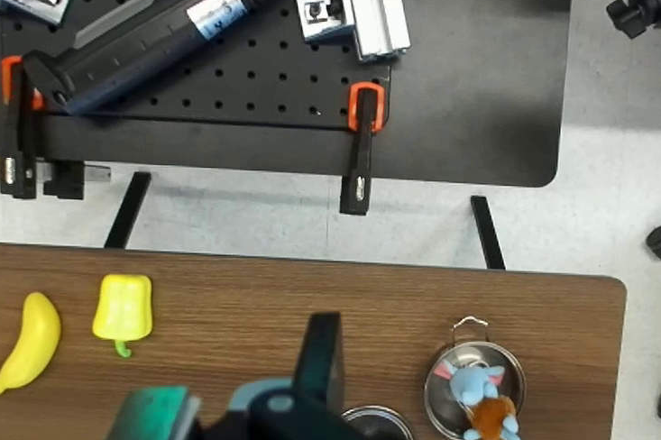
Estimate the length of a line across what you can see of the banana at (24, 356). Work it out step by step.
Actual size ≈ 8.5 cm
Edges: (9, 388), (51, 302)
Size in the image = √((51 - 9)² + (388 - 302)²) = 96 px
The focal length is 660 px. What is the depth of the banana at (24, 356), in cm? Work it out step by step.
Depth = focal length · actual size / size in the image = 660 · 8.5 / 96 = 58.4 cm
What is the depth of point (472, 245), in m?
1.46
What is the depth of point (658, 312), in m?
1.49
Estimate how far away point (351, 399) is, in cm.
65.1
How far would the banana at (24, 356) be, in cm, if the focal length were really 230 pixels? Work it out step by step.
Depth = focal length · actual size / size in the image = 230 · 8.5 / 96 = 20.4 cm
